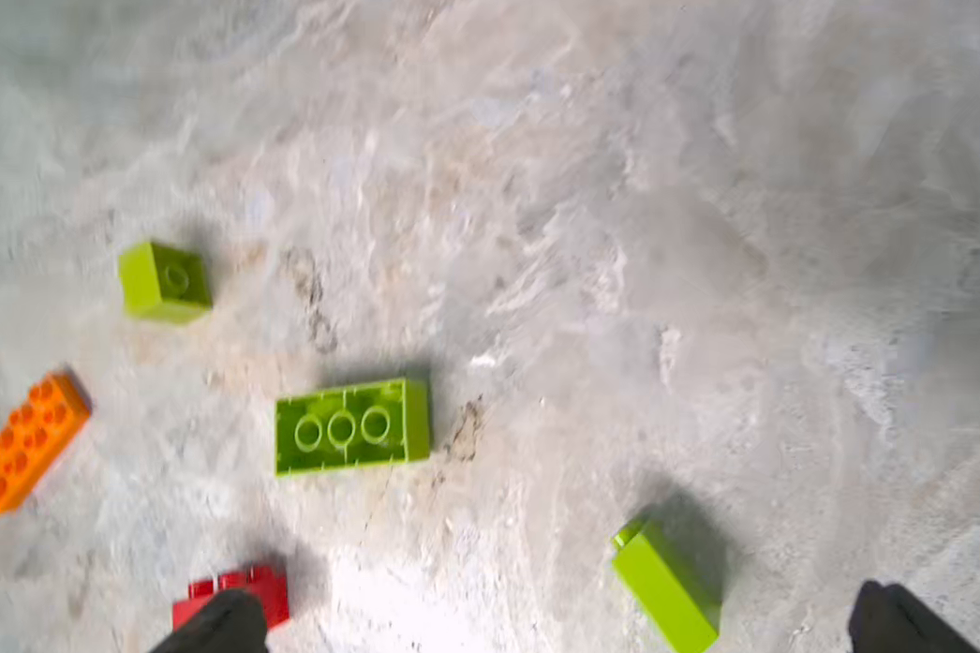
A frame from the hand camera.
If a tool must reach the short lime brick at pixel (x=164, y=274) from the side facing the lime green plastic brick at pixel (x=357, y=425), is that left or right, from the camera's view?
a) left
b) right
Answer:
b)
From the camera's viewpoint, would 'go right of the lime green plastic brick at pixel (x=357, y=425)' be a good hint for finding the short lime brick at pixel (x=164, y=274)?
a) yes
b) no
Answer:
b)
